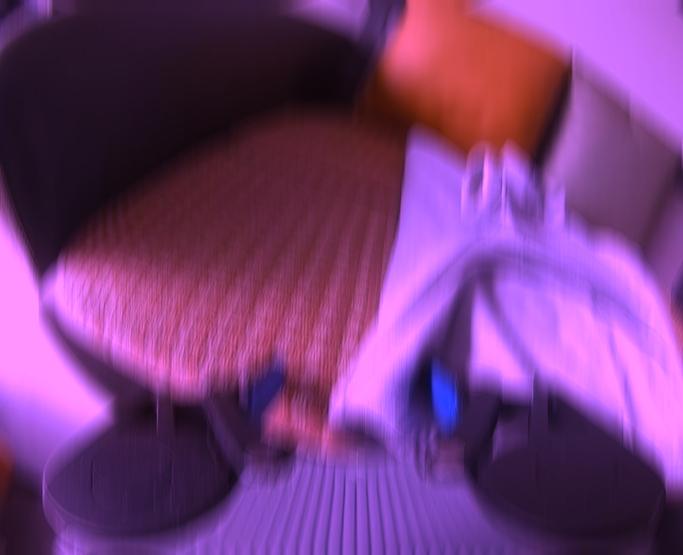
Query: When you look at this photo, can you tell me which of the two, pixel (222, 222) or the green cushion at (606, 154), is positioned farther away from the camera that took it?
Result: green cushion at (606, 154)
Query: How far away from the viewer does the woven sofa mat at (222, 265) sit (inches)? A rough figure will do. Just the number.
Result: 8
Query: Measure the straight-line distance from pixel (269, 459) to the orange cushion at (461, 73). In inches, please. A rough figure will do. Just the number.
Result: 28
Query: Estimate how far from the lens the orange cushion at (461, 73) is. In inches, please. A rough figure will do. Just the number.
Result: 21
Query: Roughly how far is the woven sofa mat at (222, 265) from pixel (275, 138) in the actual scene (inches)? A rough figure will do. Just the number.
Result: 11
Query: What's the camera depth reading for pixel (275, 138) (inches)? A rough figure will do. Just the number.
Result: 15
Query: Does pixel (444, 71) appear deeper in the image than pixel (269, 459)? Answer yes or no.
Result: Yes.
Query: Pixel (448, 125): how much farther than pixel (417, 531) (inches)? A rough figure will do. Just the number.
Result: 22
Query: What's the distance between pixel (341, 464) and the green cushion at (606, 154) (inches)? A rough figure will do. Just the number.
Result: 32
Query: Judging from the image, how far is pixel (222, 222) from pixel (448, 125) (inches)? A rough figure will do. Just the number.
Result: 22
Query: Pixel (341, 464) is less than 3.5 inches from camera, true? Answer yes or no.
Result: Yes.
